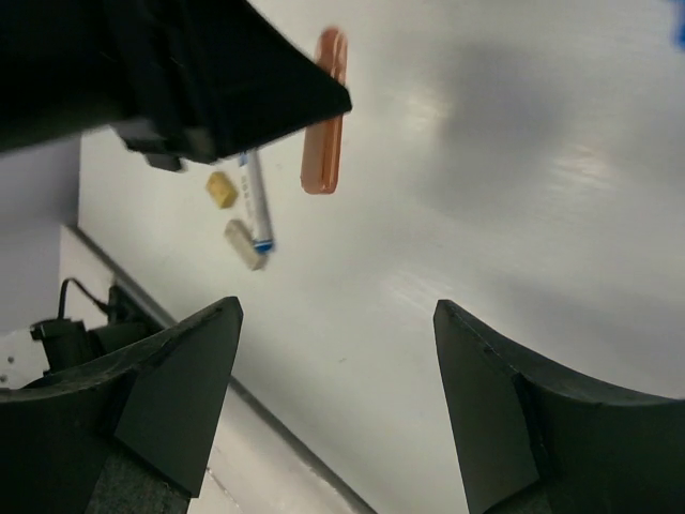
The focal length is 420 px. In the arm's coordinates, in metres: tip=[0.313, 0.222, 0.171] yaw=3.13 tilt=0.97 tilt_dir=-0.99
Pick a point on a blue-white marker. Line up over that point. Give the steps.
Blue-white marker: pixel (253, 184)
Where the gripper would land: (493, 262)
Gap right in the image ≈ -0.224 m
Gap up in the image ≈ 0.053 m
Image right, in the arm's axes = (cos(yaw), sin(yaw)) = (cos(3.13), sin(3.13)) = (-1.000, 0.012)
Image up, in the arm's axes = (-sin(yaw), cos(yaw)) = (-0.012, -1.000)
Move = gap right × image right + gap up × image up = -0.224 × (-1.000, 0.012) + 0.053 × (-0.012, -1.000) = (0.223, -0.056) m
New position = tip + move = (0.313, 0.222) + (0.223, -0.056) = (0.536, 0.166) m
Distance to move = √(0.223² + (-0.056)²) = 0.230 m
Lined up already (within 0.02 m)? 0.230 ≥ 0.02, so no
